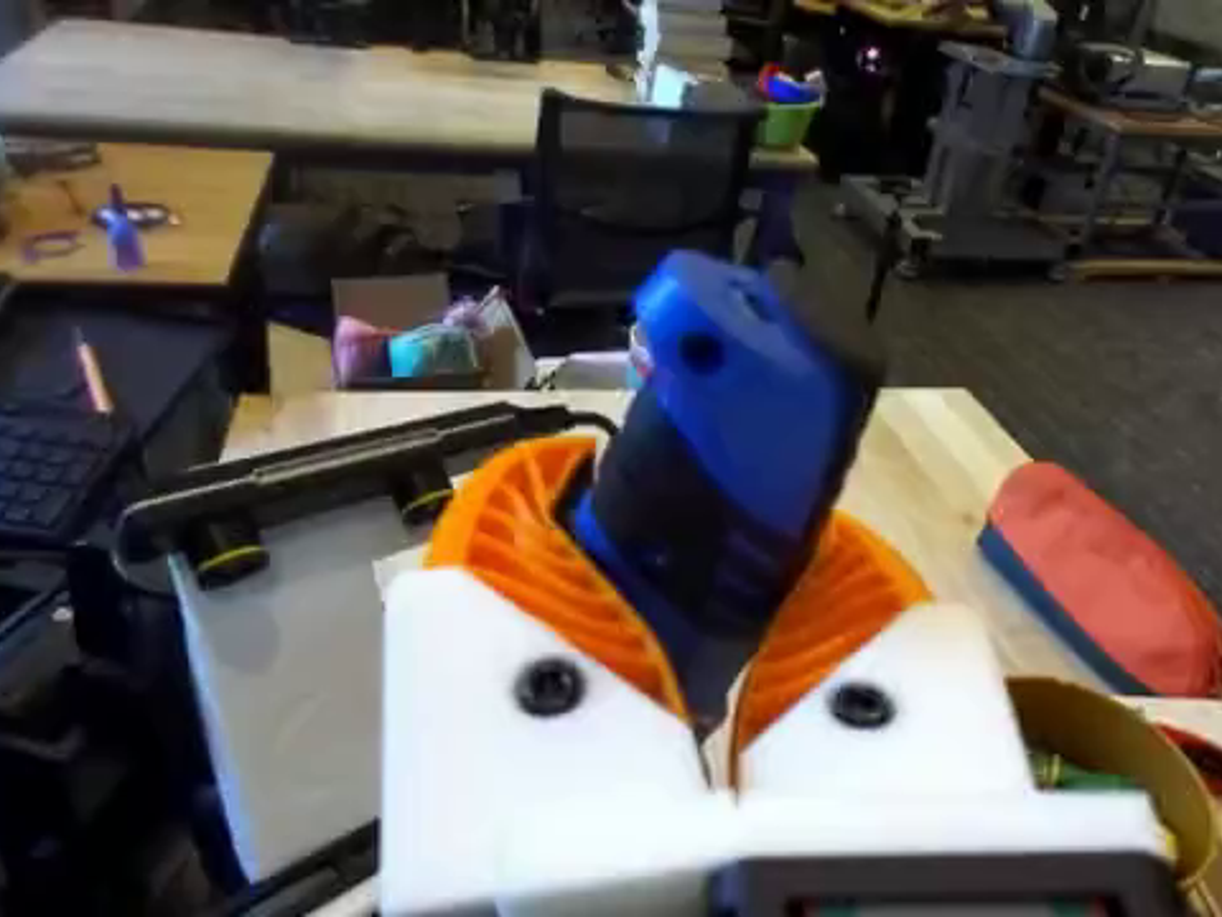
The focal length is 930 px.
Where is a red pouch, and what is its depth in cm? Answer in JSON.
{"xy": [1106, 584], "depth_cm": 70.3}
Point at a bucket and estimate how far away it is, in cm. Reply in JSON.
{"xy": [1123, 762], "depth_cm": 53.3}
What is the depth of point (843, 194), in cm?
461.6
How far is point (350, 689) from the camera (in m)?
0.294
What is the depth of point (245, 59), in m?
2.434
